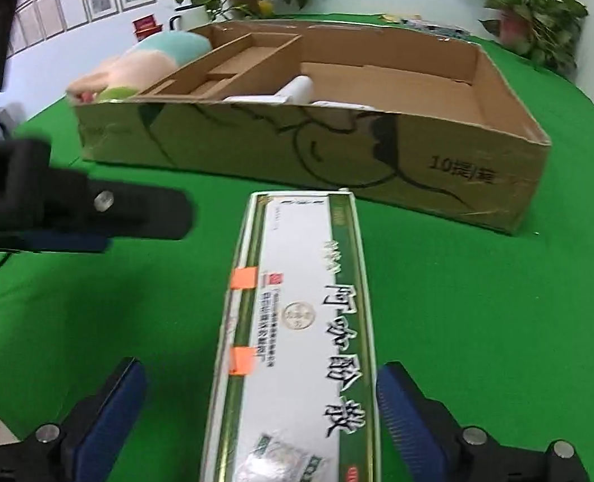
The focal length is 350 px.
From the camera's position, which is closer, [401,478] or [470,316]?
[401,478]

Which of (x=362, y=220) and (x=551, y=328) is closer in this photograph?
(x=551, y=328)

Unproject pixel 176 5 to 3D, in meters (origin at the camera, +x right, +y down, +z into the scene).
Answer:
(-0.532, -1.130, 1.278)

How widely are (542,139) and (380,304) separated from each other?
0.174 m

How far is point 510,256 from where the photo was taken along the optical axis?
0.221 meters

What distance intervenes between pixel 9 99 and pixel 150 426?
125.53 inches

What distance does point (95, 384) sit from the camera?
0.520 ft

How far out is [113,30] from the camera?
143.0cm

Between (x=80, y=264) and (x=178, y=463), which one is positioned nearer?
(x=178, y=463)

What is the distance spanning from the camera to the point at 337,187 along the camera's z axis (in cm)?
26.5

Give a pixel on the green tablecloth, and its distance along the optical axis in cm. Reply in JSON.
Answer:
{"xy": [511, 329], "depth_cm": 17.8}

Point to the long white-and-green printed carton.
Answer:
(295,357)

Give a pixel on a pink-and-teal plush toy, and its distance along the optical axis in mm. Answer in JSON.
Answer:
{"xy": [140, 65], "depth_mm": 297}

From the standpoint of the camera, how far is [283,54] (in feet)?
1.239

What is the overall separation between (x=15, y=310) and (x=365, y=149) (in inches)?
11.30

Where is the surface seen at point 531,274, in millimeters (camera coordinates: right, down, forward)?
(171, 21, 208)

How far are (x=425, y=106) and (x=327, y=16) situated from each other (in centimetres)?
96.0

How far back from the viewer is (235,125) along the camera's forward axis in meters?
0.254

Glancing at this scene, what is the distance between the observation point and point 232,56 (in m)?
0.410

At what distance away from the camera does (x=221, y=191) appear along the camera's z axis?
0.279m

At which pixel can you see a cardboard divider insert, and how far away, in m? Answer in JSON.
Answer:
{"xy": [236, 60], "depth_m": 0.401}
